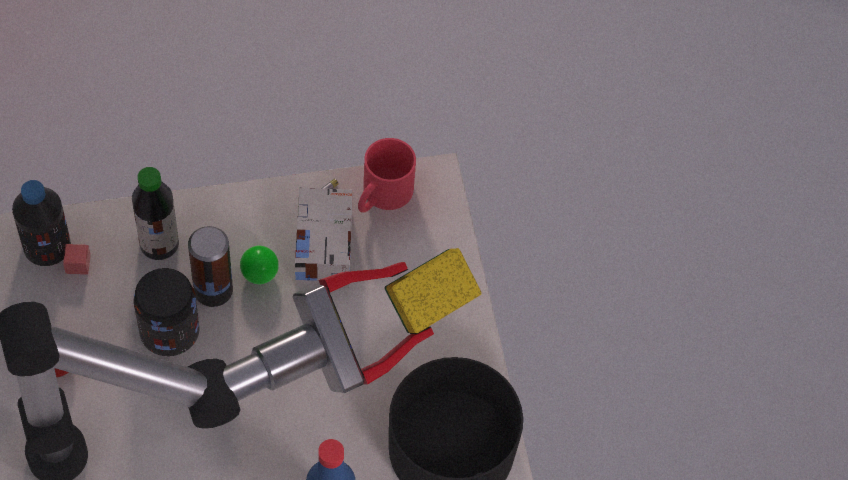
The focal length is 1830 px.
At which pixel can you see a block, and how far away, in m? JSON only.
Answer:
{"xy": [76, 259], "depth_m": 2.464}

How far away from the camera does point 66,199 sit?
3.541 meters

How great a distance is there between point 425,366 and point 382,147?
0.360 meters

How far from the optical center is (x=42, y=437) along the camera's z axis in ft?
7.273

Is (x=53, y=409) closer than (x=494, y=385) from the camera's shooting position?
Yes

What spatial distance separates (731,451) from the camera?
3343 mm

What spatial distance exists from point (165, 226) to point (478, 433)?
0.498 metres

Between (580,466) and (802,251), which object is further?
(802,251)

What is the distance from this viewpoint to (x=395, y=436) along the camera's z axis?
2387 millimetres

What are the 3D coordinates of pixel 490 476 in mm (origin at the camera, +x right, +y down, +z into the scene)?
(83, 295, 2283)

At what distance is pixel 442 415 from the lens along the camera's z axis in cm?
240.5

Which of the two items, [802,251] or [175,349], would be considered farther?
[802,251]

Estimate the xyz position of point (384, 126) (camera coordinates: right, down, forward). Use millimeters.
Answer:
(-79, -227, 3661)

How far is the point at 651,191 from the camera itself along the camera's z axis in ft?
11.861

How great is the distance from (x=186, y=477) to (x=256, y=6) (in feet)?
5.408

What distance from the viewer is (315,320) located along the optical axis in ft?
7.310

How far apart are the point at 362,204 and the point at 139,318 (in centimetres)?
35.0

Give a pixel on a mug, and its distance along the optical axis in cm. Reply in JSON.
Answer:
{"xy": [388, 175], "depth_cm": 258.6}

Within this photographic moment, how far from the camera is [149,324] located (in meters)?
2.355
